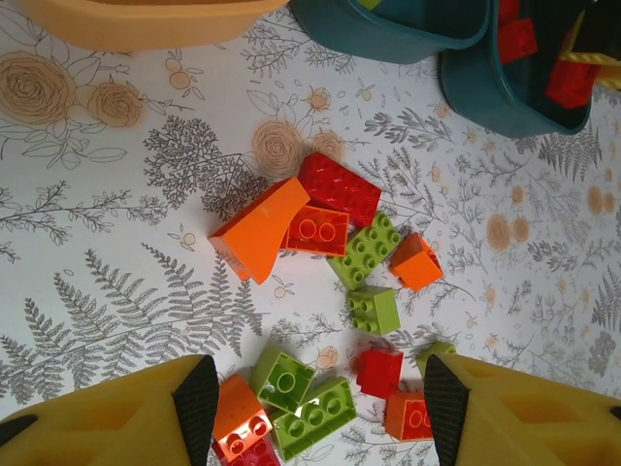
Give an estimate of the overall length of the red lego @ (333, 186). No need to be exact.
Answer: 7 centimetres
With the gripper opened to 1.5 centimetres, will the green lego @ (281, 379) fit between the fingers?
Answer: No
Quick one: depth of the orange lego @ (248, 242)? No need to be exact.
Answer: 23 centimetres
Where along the depth axis is the green brick @ (370, 247), counting from the camera? No need to be exact.
Answer: 30 centimetres
